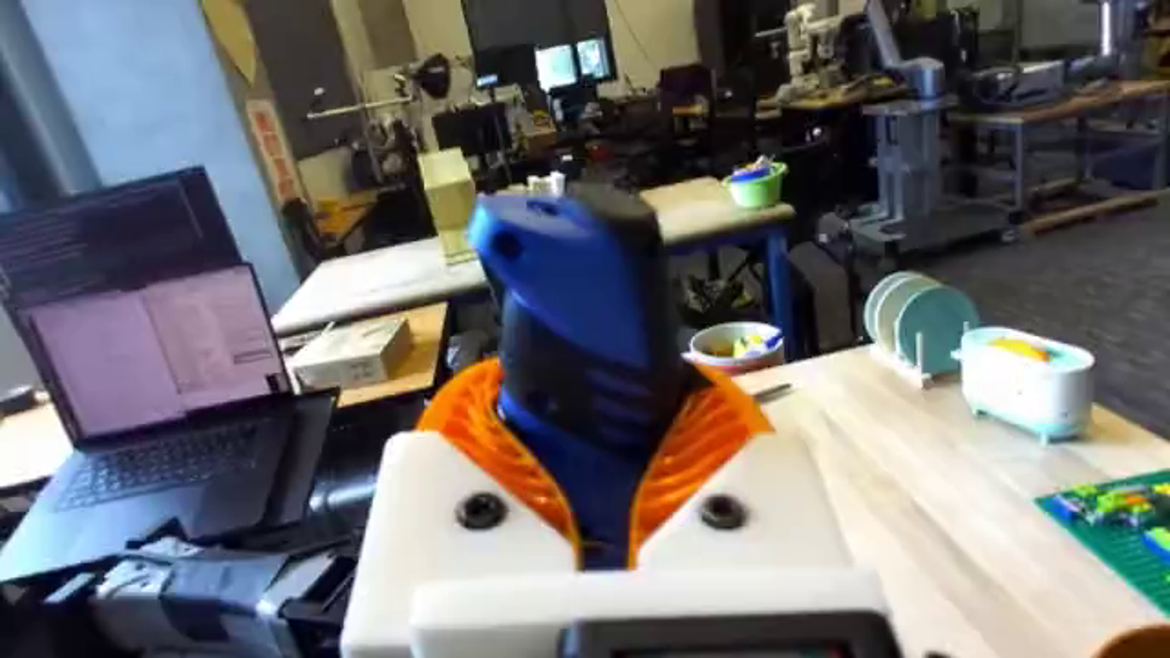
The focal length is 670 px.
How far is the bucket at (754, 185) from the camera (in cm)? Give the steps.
True size ≈ 14.5 cm
Opposite edges: (731, 196), (782, 181)
Apparent size = √((782 − 731)² + (196 − 181)²) = 53 px
Depth = focal length × true size / apparent size = 670 × 14.5 / 53 = 183.3 cm
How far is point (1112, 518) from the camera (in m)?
0.604
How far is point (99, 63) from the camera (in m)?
2.423
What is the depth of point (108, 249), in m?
1.164
